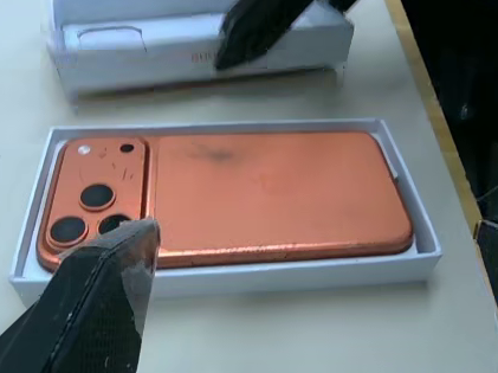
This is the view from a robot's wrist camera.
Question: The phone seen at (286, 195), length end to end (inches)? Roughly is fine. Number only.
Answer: 6

